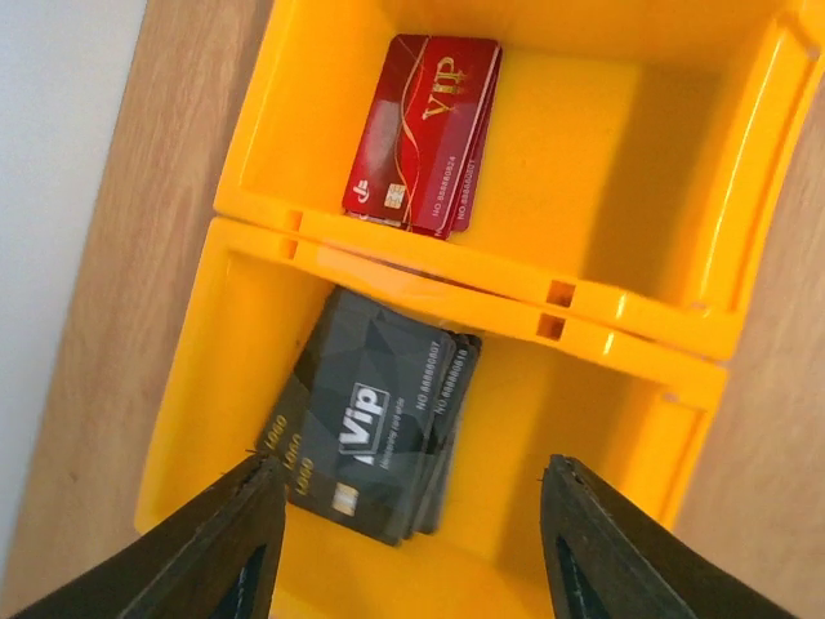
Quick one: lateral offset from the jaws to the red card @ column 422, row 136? Roughly 0.3 centimeters to the right.
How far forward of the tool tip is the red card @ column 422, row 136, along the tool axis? Estimated 16.6 centimeters.
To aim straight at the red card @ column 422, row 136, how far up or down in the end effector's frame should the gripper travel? 4.2 centimeters up relative to the gripper axis.
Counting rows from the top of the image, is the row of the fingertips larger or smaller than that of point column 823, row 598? The row number is smaller for the fingertips.
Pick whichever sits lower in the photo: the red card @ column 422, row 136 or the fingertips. The fingertips are lower in the photo.
